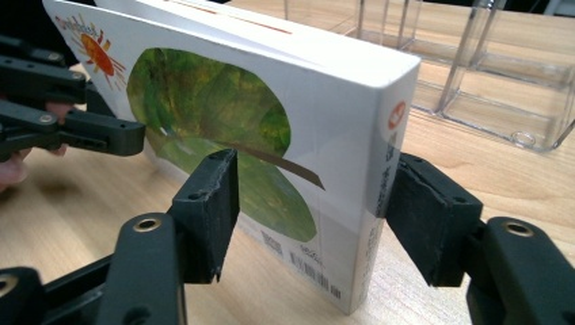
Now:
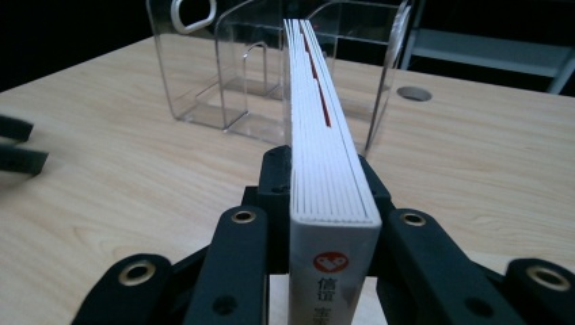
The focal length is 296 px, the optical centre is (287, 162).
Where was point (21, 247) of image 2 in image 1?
[146, 196]
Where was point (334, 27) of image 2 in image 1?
out of view
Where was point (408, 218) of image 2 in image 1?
on the gripper
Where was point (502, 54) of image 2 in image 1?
out of view
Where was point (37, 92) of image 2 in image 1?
hidden
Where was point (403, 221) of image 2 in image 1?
on the gripper
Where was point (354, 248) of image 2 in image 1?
on the gripper
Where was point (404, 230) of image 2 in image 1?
on the gripper
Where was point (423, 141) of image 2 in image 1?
out of view
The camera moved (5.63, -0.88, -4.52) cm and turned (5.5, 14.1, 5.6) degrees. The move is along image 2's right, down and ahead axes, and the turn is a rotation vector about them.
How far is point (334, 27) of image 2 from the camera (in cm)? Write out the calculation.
Match in image 1: out of view, so can't triangulate
Estimated depth: about 35.5 cm
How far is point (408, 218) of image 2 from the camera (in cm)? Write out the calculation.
Match in image 1: it moves with the camera, so can't triangulate
Estimated depth: about 7.3 cm
